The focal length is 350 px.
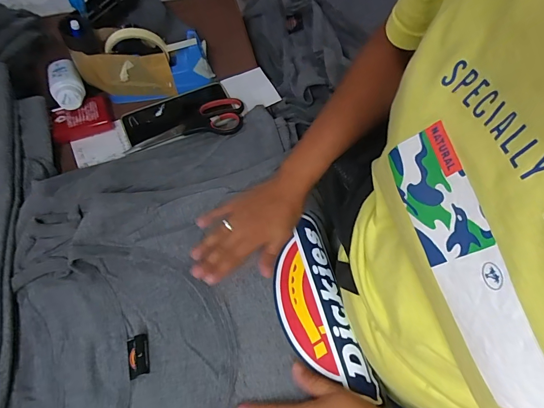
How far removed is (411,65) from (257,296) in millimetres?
297

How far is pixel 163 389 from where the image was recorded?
0.36 m

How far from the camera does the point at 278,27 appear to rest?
0.66m

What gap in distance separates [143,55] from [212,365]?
42.1cm

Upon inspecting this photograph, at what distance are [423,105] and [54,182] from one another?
444 millimetres

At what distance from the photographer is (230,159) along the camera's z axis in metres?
0.48

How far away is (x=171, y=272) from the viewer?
41.4cm

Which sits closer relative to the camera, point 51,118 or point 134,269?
point 134,269

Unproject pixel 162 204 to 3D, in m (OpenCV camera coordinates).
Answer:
(-0.142, 0.001, 0.451)

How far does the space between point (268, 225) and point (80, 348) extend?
24.8cm

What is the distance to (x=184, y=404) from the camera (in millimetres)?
359

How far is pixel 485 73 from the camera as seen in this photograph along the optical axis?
0.602 feet

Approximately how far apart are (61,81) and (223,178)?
275mm

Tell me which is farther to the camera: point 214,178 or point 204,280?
point 214,178

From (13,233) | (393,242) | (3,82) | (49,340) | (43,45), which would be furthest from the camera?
(43,45)

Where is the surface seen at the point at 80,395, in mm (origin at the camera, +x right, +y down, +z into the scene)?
(-198, 198, 359)

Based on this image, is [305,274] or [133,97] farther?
[133,97]

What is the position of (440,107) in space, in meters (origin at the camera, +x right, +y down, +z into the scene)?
(0.099, -0.057, 0.205)

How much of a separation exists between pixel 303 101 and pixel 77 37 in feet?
1.09

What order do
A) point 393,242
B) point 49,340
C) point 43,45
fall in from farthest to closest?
point 43,45, point 49,340, point 393,242

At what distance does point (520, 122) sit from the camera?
16.3 centimetres

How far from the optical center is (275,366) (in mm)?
381

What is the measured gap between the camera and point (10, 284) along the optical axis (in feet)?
1.30
